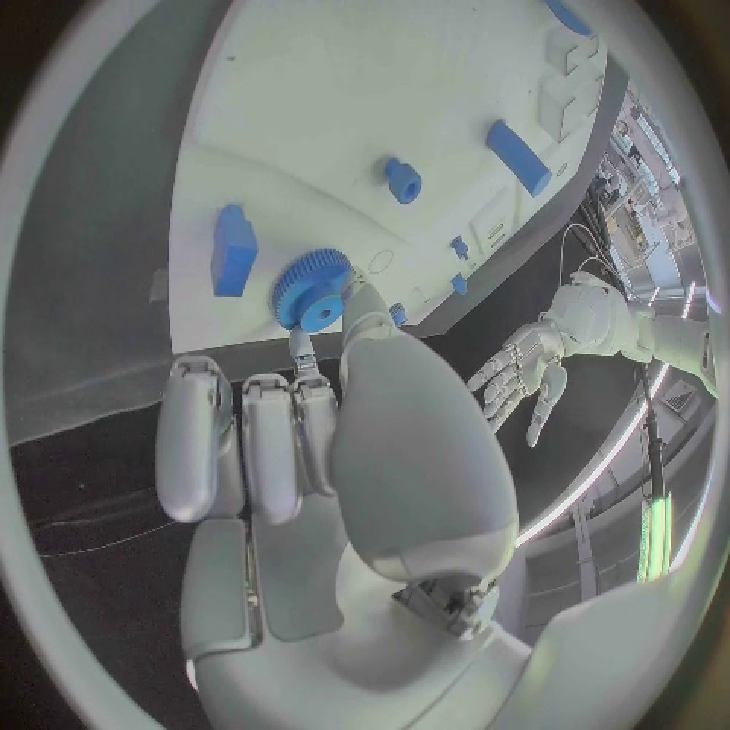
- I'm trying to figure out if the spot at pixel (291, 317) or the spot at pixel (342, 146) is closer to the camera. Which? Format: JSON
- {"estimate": "spot at pixel (342, 146)"}
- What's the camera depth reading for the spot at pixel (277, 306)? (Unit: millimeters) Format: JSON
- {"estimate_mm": 118}
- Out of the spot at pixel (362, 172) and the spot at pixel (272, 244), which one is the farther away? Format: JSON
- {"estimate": "spot at pixel (272, 244)"}
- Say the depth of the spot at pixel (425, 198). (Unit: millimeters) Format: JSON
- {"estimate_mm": 105}
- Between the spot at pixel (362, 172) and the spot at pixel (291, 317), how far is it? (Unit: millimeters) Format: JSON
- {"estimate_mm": 83}
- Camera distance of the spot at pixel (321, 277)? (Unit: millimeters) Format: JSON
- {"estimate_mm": 117}
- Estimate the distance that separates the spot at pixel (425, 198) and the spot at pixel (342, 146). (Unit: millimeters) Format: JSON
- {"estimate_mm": 66}
